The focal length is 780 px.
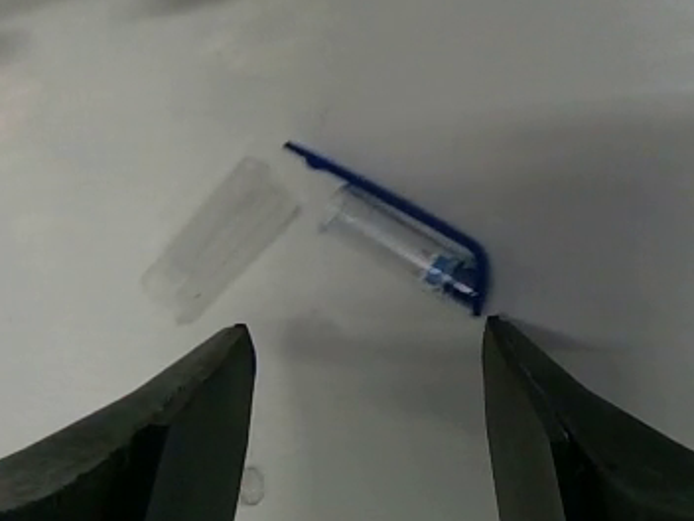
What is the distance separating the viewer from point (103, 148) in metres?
0.184

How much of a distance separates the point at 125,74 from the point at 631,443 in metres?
0.136

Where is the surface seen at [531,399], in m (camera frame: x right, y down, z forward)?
(0.024, 0.018, 0.101)

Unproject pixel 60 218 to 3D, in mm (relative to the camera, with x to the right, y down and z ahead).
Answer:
(-70, -10, 195)

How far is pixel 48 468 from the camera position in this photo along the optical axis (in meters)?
0.084

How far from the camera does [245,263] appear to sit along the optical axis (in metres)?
0.173

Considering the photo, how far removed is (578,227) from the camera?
0.140 m

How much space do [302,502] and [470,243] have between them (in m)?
0.076

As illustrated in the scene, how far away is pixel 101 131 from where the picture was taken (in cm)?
18.3

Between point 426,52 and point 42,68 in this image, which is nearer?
point 426,52

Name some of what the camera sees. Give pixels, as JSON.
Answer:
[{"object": "small clear-and-blue pen cap", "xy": [373, 235]}]

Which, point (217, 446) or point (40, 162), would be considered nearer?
point (217, 446)

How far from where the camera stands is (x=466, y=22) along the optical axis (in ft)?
0.458

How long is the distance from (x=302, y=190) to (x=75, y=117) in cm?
6.1

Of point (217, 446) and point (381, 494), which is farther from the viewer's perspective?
point (381, 494)

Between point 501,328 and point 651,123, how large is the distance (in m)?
0.044

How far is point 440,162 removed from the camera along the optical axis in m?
0.148

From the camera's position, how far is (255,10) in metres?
0.158
